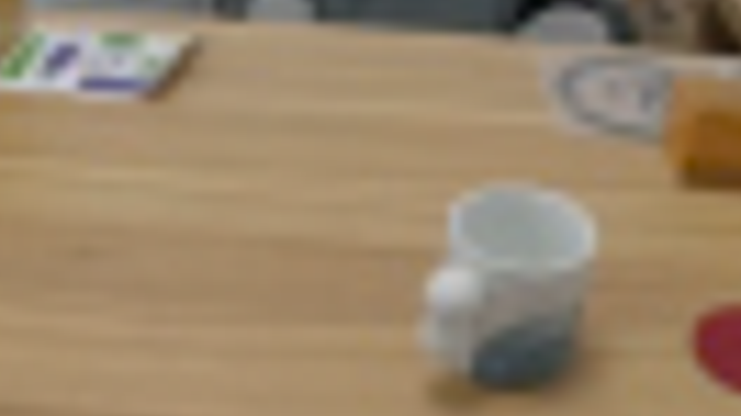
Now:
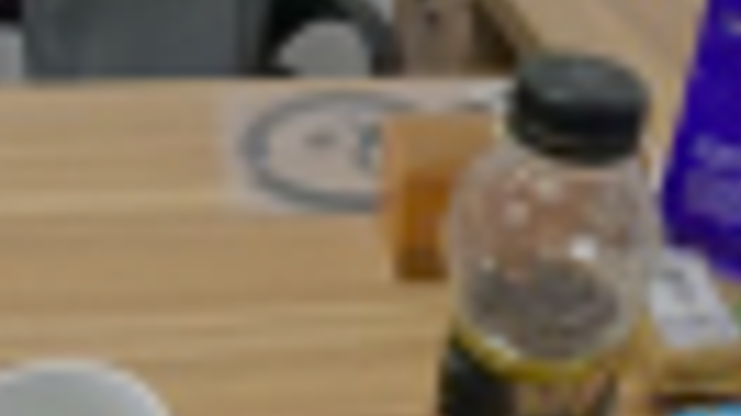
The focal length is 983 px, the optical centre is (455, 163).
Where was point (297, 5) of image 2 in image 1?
out of view
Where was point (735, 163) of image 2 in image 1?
out of view
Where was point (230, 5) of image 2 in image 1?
out of view
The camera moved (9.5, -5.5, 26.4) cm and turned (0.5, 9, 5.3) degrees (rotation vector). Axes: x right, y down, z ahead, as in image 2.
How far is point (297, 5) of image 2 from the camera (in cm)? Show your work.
In image 1: out of view, so can't triangulate
Estimated depth ≈ 143.0 cm
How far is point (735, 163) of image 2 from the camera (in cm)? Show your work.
In image 1: out of view, so can't triangulate
Estimated depth ≈ 59.8 cm
